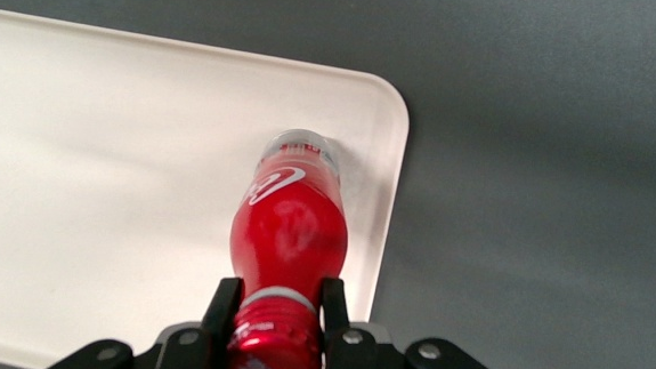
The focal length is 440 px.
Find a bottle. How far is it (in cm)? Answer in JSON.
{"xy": [289, 238], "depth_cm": 15.1}
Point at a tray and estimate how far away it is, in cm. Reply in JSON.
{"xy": [96, 151], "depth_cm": 32.7}
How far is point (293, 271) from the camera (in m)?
0.14
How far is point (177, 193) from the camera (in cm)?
32.5
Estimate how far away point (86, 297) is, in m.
0.34
